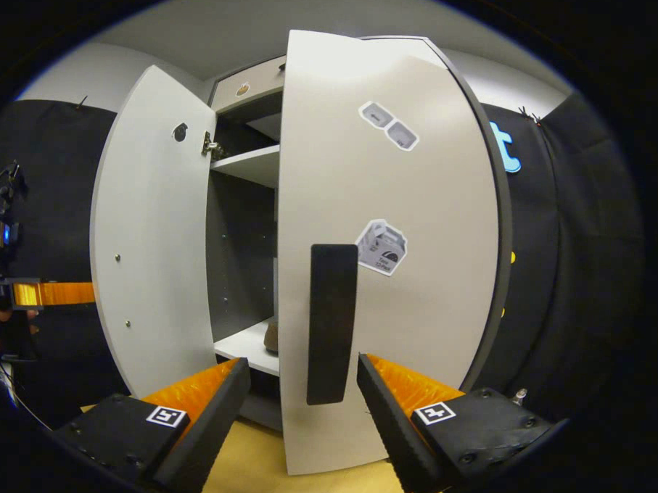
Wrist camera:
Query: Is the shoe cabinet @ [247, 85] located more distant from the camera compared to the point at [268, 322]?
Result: No
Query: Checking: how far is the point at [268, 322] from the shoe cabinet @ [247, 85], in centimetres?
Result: It's about 70.5 centimetres.
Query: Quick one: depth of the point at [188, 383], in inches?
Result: 3.4 inches from the camera.
